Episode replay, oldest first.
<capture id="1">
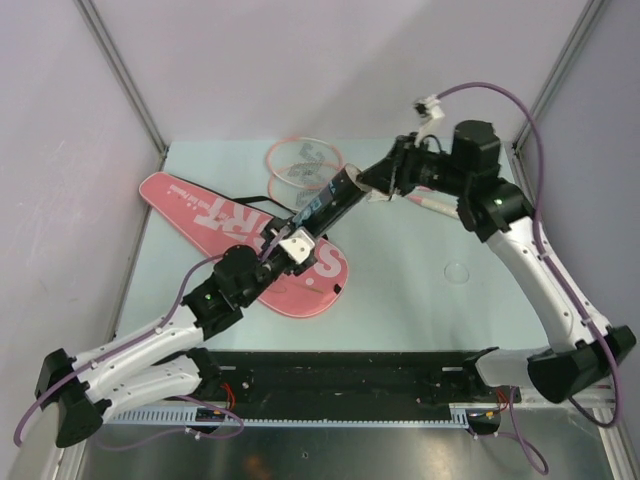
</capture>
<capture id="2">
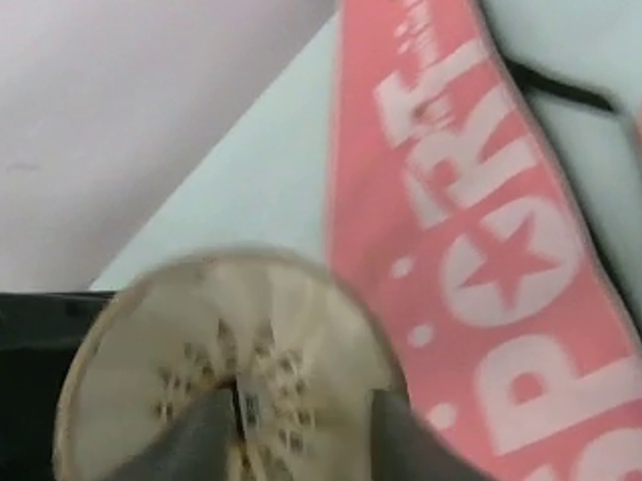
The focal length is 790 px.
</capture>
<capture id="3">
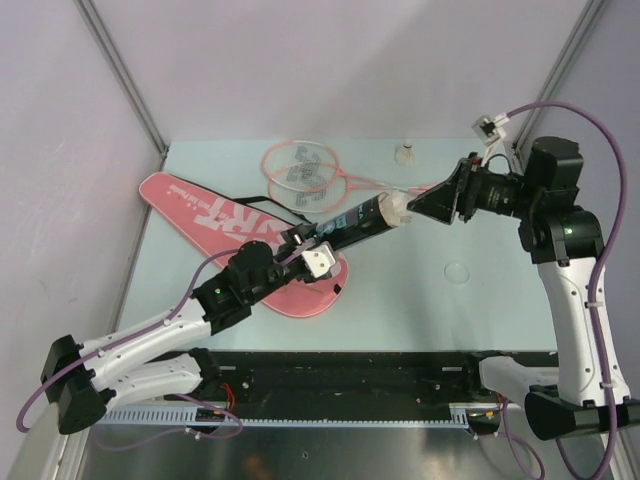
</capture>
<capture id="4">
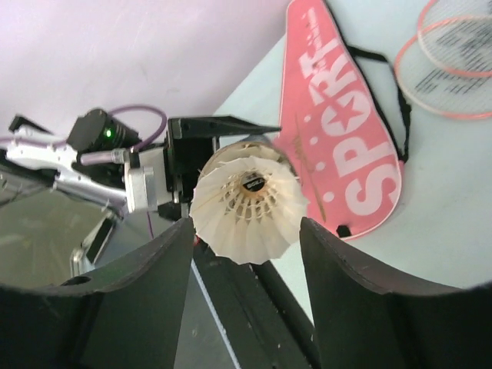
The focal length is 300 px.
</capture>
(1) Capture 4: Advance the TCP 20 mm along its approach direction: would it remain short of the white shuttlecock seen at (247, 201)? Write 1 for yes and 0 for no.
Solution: 1
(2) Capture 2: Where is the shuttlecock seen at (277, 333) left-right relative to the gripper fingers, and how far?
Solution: Left by 4 mm.
